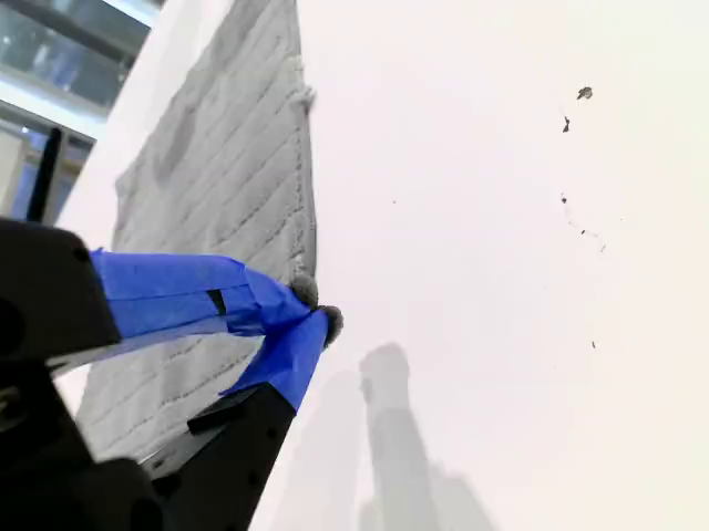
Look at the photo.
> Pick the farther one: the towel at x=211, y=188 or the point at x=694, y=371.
towel at x=211, y=188
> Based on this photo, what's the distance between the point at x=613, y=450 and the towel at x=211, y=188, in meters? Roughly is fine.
0.27
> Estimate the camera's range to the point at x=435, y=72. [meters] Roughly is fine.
0.18
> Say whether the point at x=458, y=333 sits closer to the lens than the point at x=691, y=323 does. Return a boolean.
False
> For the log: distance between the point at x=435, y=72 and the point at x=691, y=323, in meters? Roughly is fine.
0.12
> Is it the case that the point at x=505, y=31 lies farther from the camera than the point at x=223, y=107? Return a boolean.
False
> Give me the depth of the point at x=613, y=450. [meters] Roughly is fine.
0.10
